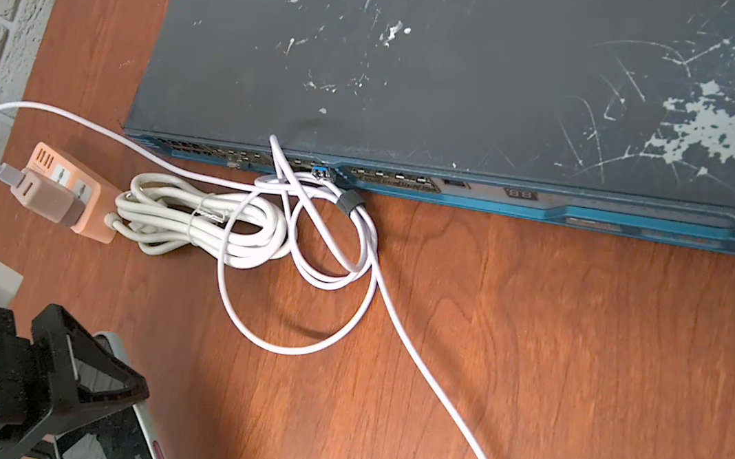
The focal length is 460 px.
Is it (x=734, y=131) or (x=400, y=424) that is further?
(x=400, y=424)

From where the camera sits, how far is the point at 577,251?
252mm

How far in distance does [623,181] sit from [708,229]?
1.54 inches

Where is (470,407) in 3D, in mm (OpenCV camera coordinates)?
(56, 92, 250)

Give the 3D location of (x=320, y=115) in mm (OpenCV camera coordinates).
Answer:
(-32, -68, 307)

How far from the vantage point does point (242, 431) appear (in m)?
0.31

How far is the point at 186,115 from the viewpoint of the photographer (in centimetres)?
37.2

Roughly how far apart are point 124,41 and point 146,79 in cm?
17.2

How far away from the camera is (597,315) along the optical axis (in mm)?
238

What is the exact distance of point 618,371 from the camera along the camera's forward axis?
0.23 meters

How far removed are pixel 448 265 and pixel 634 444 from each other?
125 millimetres

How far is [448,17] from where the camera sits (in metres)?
0.28

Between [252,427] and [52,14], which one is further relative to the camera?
[52,14]

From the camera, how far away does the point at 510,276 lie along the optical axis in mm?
263

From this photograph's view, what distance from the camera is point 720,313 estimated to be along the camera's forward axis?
21.6 cm

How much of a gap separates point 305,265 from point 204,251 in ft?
0.37

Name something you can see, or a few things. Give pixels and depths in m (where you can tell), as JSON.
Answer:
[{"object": "large dark grey box", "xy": [492, 5], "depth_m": 0.271}, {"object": "bundled white cord", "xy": [192, 219]}, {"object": "white charging cable", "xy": [456, 421]}, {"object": "pink power strip", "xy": [82, 206], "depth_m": 0.422}, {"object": "charger block", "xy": [38, 193], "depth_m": 0.388}]
